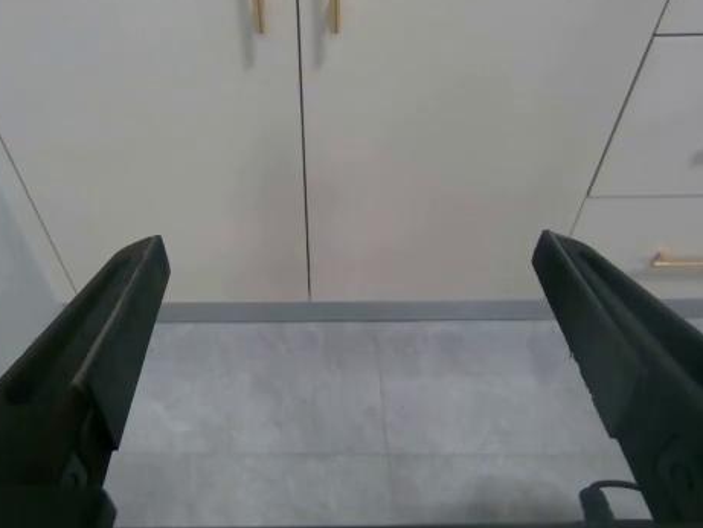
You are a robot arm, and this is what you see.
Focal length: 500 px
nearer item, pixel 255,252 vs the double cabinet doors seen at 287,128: the double cabinet doors seen at 287,128
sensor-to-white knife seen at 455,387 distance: white knife not visible
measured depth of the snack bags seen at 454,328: not in view
